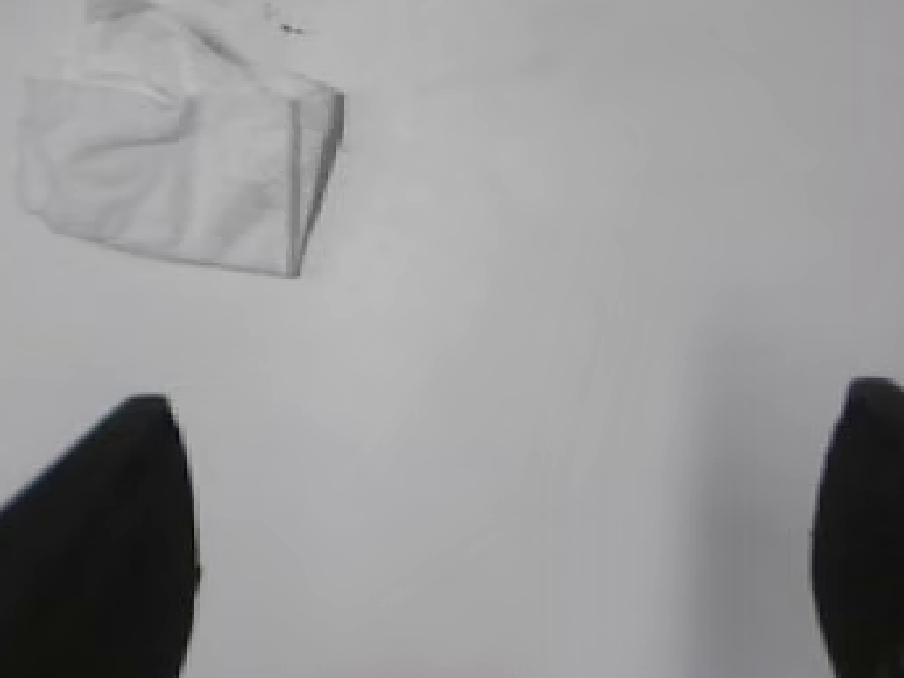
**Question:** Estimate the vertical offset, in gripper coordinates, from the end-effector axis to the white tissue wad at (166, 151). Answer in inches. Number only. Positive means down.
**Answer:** 1.2

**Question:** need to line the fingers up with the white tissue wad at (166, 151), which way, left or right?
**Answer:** left

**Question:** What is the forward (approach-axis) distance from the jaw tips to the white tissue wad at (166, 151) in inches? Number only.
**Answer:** 6.8

